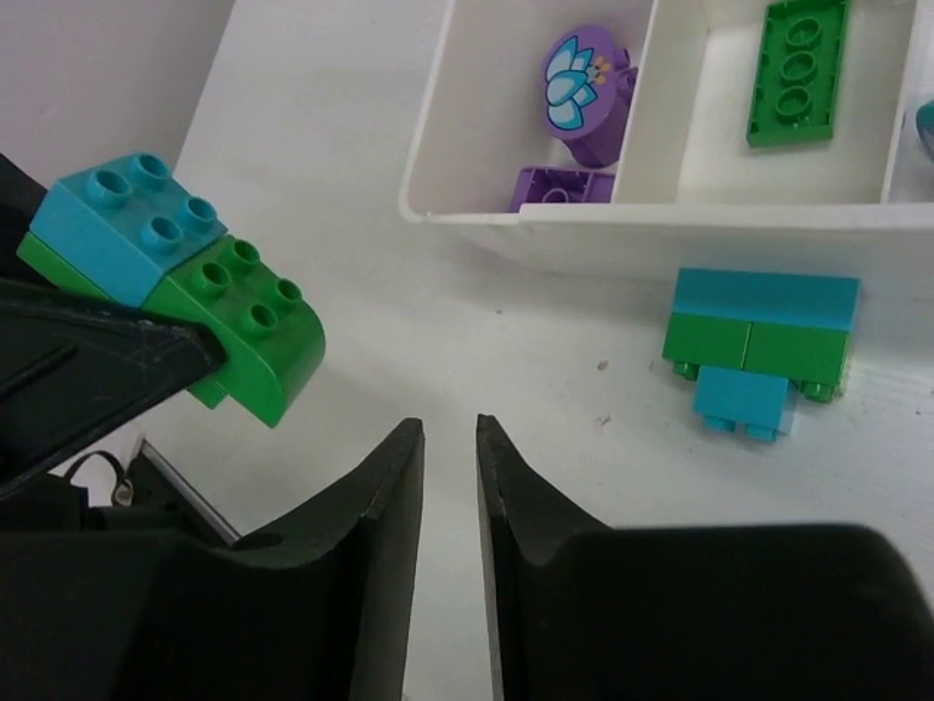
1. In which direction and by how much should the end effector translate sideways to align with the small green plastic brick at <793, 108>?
right by 0.141 metres
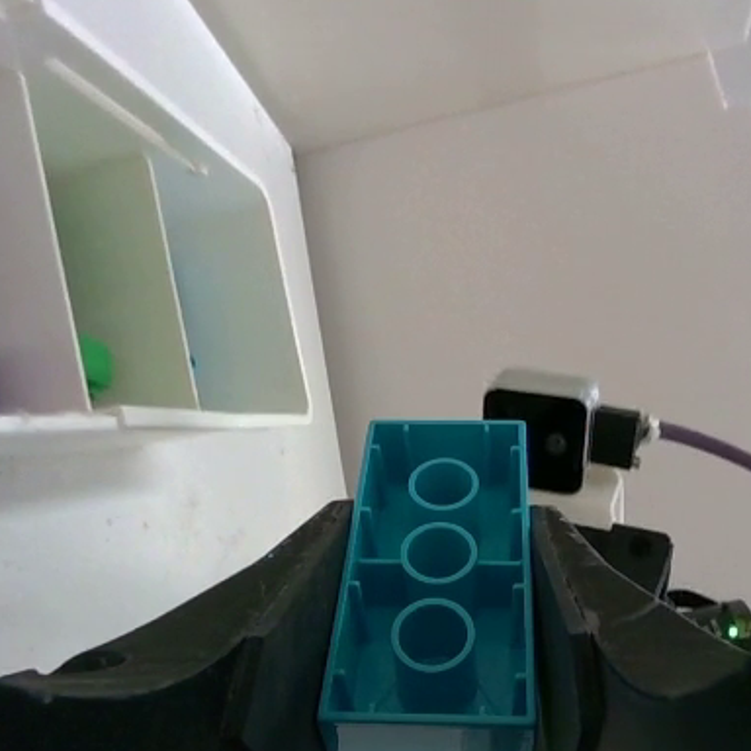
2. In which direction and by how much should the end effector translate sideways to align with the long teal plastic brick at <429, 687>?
left by 0.002 metres
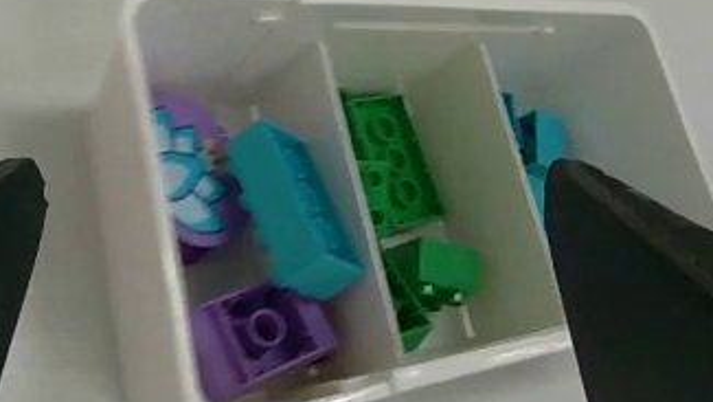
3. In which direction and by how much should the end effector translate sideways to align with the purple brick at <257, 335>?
left by 0.023 metres
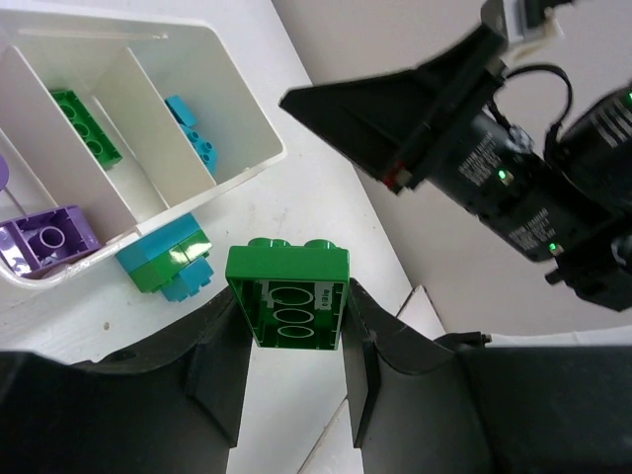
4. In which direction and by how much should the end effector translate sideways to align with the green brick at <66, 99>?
left by 0.189 metres
